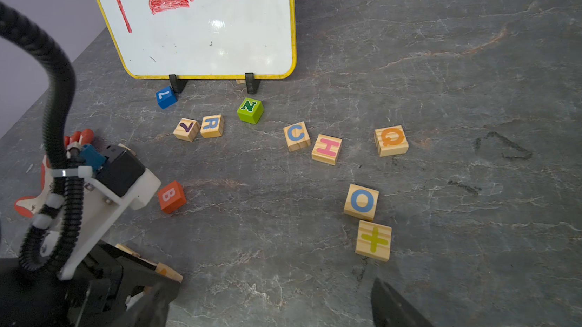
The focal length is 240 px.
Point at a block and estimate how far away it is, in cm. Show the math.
Location: (373, 243)
Edges: (371, 257), (376, 224)
Apparent size = sqrt((376 - 371)^2 + (257 - 224)^2) = 33 px
Real size ≈ 3.1 cm
Distance from the camera = focal length * real size / apparent size = 240 * 3.1 / 33 = 22.5 cm
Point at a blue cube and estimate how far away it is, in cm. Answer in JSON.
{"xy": [167, 100], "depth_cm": 41.5}
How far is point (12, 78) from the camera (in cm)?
51.8
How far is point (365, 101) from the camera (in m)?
0.330
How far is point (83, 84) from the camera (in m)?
0.538
